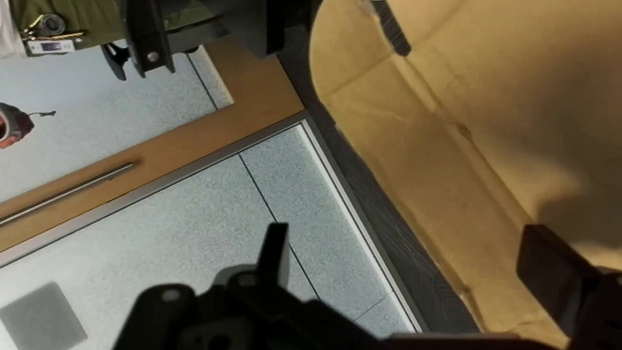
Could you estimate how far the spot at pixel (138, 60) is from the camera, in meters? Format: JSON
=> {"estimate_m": 0.333}
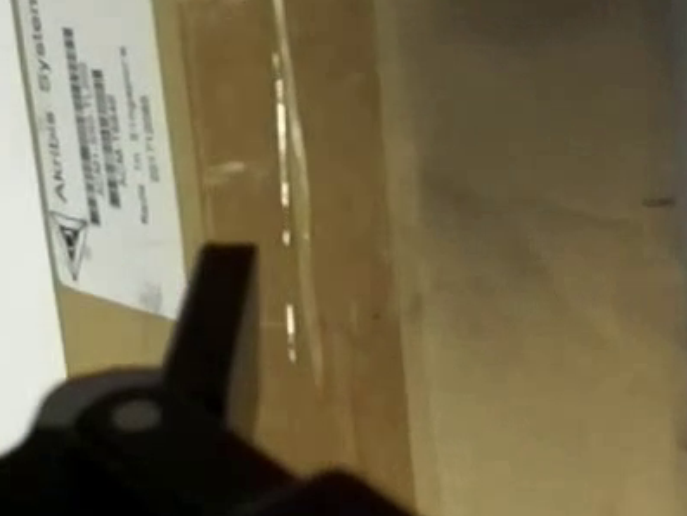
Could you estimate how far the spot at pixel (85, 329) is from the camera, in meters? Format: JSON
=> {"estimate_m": 0.292}
